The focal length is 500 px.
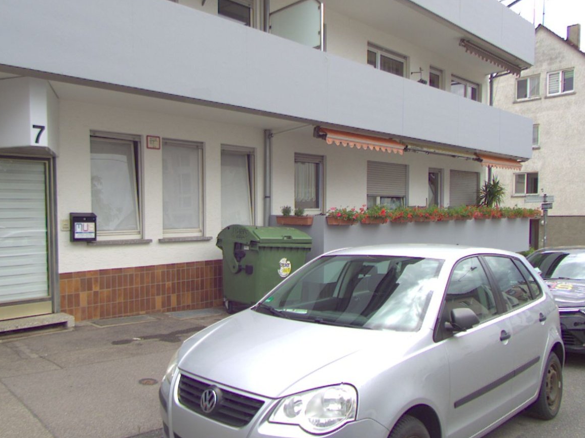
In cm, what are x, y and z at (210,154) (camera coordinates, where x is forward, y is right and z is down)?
(874, -143, -109)

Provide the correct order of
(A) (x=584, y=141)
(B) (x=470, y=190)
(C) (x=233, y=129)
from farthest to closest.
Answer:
(A) (x=584, y=141), (B) (x=470, y=190), (C) (x=233, y=129)

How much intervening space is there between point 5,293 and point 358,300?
4.61 m

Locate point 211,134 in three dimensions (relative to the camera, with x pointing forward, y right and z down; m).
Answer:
(8.75, -1.43, -1.42)

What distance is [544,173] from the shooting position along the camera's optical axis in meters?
30.6

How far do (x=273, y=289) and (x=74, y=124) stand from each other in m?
4.42

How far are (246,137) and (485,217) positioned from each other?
7.48m

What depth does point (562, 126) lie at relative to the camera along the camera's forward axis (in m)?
30.0

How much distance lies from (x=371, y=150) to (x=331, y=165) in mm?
1627

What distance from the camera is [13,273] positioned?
247 inches

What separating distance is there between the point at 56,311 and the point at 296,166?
578cm

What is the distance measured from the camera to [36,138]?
5.49 metres

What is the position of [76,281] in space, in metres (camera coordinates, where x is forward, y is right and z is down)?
(6.81, -3.08, 0.86)

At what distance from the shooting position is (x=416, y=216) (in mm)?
10833

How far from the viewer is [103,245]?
716cm

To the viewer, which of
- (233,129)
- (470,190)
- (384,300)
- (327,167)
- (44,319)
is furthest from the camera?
(470,190)

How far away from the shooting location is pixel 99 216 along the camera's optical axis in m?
7.29

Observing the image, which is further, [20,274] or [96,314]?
[96,314]

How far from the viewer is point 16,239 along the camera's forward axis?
6.32m

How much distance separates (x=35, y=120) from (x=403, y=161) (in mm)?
10015

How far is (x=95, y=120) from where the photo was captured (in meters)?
7.11

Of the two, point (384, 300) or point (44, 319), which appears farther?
point (44, 319)

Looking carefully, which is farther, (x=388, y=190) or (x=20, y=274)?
(x=388, y=190)
